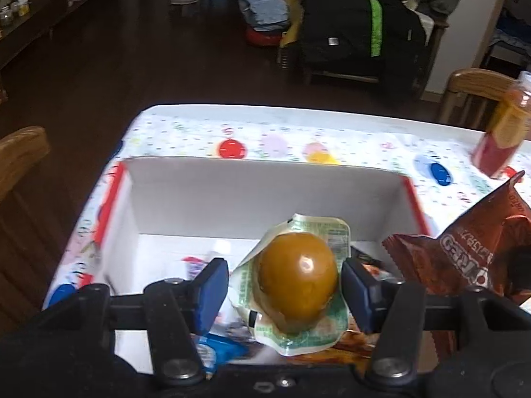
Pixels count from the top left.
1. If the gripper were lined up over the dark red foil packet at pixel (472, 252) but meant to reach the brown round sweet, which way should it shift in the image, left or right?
left
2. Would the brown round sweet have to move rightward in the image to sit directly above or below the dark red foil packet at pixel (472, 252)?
yes
